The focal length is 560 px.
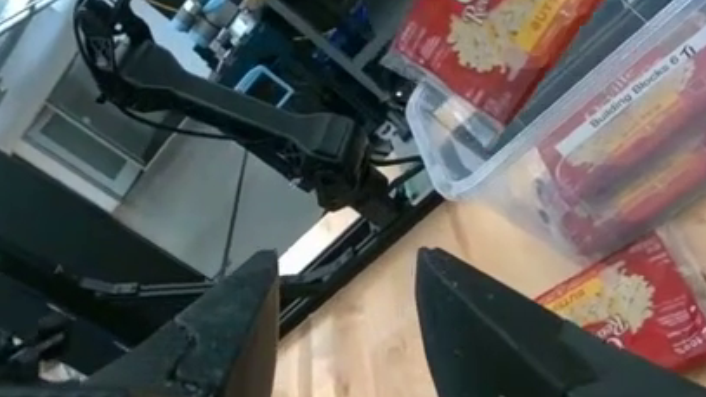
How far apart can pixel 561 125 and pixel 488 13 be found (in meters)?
0.090

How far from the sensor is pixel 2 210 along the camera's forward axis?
271.2 cm

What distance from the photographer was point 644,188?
1.427ft

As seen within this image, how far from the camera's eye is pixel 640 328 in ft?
1.268

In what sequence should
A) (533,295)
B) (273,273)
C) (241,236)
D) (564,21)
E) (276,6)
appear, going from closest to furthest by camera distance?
(273,273)
(564,21)
(533,295)
(276,6)
(241,236)

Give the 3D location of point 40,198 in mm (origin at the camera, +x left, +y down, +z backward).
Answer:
(1755, 3, -2960)

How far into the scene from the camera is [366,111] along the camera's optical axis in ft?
9.446

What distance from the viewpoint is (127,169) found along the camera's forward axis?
514.2 centimetres

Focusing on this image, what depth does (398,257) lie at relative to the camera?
66.9cm

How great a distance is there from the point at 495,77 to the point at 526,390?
0.355 m

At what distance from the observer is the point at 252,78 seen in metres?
2.604

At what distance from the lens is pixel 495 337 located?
7.5cm

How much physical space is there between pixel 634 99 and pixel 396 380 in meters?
0.326

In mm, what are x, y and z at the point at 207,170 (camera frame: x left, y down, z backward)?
(1333, -253, -4975)

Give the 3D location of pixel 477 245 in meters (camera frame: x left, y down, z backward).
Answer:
(-0.122, 0.046, -0.576)

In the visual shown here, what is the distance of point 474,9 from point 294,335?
501 mm

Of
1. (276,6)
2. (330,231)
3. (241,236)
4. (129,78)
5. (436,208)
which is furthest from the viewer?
(241,236)

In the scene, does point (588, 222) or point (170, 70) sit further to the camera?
point (170, 70)

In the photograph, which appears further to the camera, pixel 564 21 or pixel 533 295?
pixel 533 295

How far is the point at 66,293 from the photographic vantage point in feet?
2.257

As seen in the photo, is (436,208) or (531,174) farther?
(436,208)

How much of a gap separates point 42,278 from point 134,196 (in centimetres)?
488.9

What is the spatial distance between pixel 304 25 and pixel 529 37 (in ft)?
7.755
